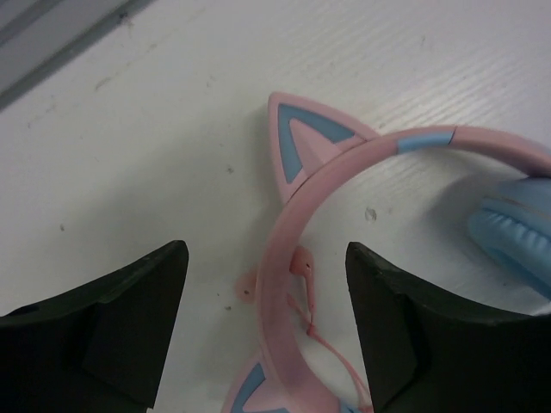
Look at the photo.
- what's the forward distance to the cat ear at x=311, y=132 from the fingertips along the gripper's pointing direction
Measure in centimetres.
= 4.5
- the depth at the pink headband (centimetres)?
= 18.8
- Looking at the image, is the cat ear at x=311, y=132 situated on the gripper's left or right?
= right
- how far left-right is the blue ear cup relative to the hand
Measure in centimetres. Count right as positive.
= 10.8
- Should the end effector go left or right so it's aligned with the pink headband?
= right
